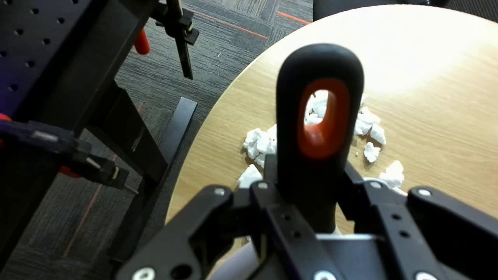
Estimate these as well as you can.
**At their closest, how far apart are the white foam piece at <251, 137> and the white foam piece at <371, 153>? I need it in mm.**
161

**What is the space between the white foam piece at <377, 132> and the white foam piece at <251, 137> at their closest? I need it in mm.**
171

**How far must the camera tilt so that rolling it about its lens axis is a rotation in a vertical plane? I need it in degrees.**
70

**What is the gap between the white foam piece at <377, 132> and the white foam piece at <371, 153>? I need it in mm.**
10

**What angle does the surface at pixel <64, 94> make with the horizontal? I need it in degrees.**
1

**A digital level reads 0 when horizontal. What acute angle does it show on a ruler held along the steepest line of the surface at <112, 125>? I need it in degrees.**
90

